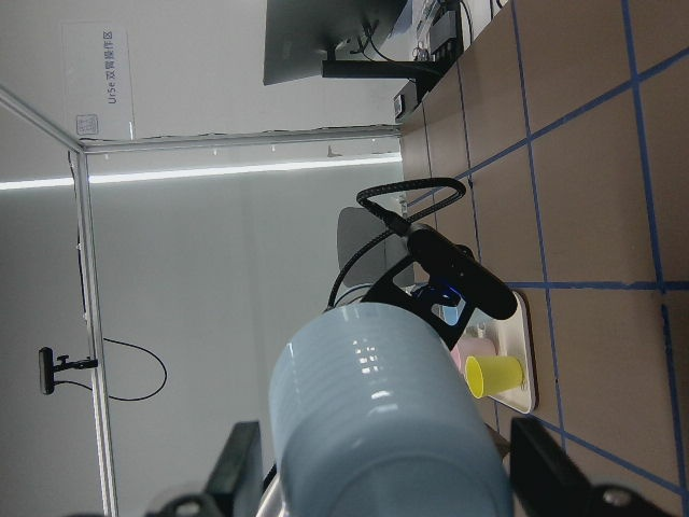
How far is point column 641, row 152 from where the picture was taken, in metres? Number only.
Answer: 0.585
Give me the range from the camera to point column 622, row 137. Measure in metres. Number only.
Answer: 0.612
Depth comparison between point column 79, row 213 and point column 164, row 56: which is farther?
Answer: point column 164, row 56
which one is more distant point column 292, row 39 or point column 371, row 376
Answer: point column 292, row 39
How much distance lies between point column 371, row 376 and point column 622, row 137, point to point, in metres? Number only.
Answer: 0.582
what is distance of point column 447, row 168 to the camera
Measure in metres. Number only.
Answer: 1.185
